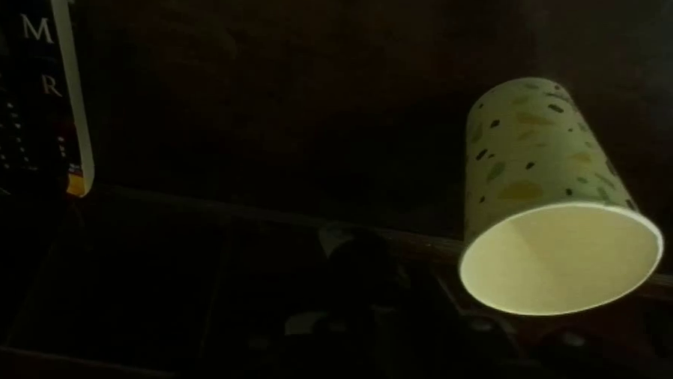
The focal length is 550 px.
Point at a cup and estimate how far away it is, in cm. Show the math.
Position in the image: (563, 244)
Edge pixels: (468, 118), (594, 306)
Apparent size = sqrt((594 - 468)^2 + (306 - 118)^2) = 226 px
True size: about 12.1 cm
Distance from the camera = focal length * true size / apparent size = 550 * 12.1 / 226 = 29.4 cm
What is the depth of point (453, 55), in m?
0.302
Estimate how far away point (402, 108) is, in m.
0.332
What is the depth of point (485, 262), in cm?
29.1
